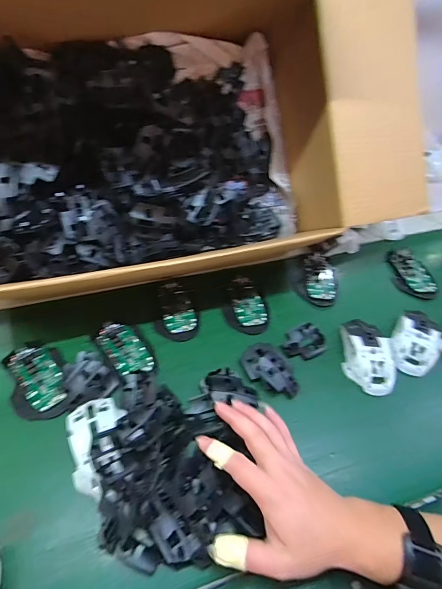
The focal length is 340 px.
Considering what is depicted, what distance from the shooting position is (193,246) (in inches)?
19.26

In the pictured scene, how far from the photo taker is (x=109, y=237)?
1.559 feet

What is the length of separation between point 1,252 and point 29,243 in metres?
0.042

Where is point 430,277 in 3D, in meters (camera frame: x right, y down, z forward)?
(0.373, -0.030, 0.626)

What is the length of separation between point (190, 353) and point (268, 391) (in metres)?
0.126

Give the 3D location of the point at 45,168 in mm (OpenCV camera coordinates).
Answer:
(-224, -161, 424)

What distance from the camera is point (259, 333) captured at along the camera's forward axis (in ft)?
1.746

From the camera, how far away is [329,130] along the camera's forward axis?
0.470 meters

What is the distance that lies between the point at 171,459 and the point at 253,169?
43.7 cm

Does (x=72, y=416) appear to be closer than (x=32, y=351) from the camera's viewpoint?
Yes

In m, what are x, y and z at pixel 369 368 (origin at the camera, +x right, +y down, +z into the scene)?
(0.205, 0.101, 0.488)

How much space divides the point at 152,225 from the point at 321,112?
289 millimetres

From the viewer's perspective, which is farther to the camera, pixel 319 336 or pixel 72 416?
pixel 319 336

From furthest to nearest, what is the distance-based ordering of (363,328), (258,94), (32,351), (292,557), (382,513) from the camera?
(258,94), (363,328), (32,351), (382,513), (292,557)

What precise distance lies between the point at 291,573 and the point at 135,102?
588 mm

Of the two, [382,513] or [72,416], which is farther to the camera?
[72,416]

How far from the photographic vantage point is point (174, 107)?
1.658 feet

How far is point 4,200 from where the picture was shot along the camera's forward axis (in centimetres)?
39.9

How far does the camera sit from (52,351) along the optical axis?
478 mm

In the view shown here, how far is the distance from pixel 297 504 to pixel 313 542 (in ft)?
0.097

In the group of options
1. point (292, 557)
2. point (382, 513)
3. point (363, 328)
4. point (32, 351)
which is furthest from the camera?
point (363, 328)

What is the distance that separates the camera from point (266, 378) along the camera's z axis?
1.538 feet

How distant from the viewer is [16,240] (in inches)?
16.60
